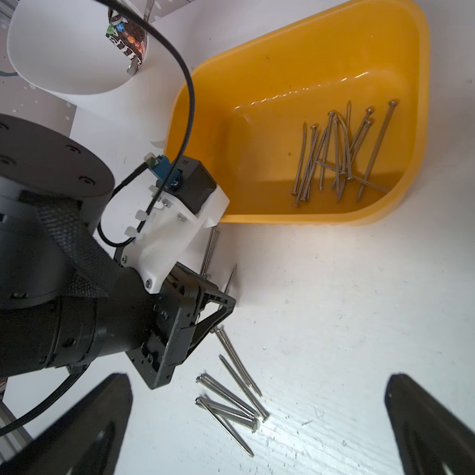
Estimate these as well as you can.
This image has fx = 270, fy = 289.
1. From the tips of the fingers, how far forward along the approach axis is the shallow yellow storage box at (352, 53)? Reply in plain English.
About 22.5 cm.
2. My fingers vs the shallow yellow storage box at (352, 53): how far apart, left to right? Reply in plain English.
8.5 cm right to line up with the shallow yellow storage box at (352, 53).
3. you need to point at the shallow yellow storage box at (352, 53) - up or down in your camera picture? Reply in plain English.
Should be up.
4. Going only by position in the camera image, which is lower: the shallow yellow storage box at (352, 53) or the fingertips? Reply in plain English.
The fingertips are lower in the camera image.
